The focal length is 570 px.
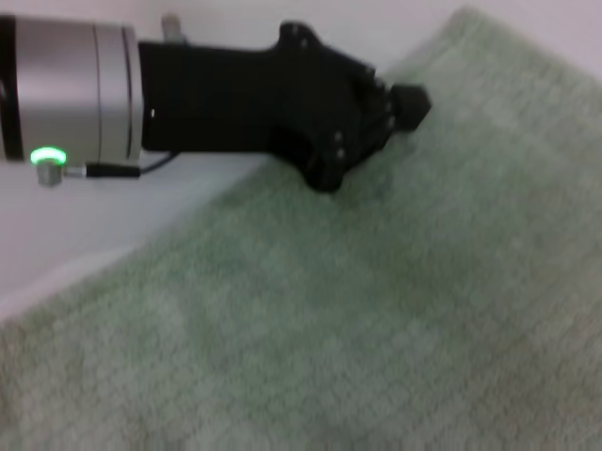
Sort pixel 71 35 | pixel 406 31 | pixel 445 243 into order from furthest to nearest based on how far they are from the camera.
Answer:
pixel 406 31 → pixel 445 243 → pixel 71 35

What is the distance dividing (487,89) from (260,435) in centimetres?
21.8

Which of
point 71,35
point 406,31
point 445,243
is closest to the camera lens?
point 71,35

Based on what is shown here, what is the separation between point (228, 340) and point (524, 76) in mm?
215

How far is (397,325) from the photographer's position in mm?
261

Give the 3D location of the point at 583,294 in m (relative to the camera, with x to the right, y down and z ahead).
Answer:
(0.123, 0.030, 0.257)

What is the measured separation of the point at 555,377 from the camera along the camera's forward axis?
0.241 meters

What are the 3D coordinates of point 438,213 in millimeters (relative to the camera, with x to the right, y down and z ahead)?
(66, -7, 286)

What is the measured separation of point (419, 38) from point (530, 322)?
18.4 cm

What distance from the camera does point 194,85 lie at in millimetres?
239

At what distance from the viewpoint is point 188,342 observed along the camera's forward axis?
0.273 meters

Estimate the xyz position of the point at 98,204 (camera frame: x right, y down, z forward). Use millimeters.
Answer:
(-117, -13, 321)

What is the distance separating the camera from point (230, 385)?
259mm

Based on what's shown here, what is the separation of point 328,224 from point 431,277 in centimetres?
5.9

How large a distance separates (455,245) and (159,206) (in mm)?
159

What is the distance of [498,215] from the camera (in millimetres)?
281

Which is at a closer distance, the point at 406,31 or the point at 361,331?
the point at 361,331

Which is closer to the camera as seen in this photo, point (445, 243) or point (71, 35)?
point (71, 35)

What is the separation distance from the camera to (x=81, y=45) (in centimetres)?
22.1

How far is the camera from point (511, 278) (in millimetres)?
264

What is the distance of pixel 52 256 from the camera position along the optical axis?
1.015ft

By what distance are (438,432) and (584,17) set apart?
25.3cm
